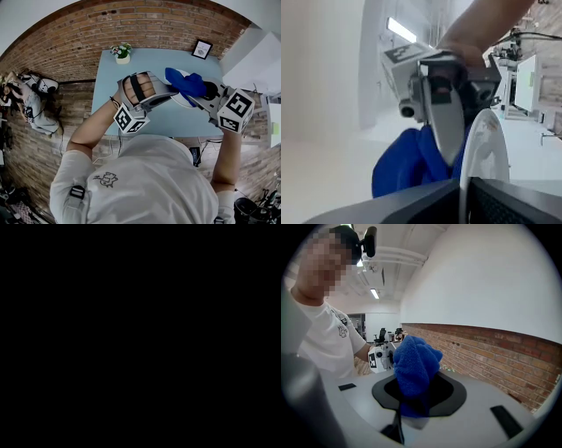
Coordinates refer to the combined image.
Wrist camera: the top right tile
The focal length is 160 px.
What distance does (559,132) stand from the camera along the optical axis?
1.622m

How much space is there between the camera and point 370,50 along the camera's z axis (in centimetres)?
120.4

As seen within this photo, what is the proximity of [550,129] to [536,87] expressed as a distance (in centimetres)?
100.0

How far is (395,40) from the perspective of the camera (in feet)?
10.392

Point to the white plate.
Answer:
[483,145]

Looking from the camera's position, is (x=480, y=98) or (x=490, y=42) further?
(x=490, y=42)

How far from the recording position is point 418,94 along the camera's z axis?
8.00 inches

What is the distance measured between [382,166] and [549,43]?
3.123 m

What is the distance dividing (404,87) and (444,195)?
0.511 feet

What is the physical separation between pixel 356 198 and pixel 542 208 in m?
0.932

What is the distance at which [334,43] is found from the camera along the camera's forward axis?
3.686ft

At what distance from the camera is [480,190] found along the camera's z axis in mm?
89

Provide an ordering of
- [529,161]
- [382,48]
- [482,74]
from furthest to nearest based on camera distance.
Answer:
[382,48] → [529,161] → [482,74]

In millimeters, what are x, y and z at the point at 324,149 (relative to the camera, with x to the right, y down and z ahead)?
(-801, 307, 1298)

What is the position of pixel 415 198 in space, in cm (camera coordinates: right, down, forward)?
(-0.5, 4.6, 8.4)

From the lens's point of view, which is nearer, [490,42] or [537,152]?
[490,42]

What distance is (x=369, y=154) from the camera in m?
1.076

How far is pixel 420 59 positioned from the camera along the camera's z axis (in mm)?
194
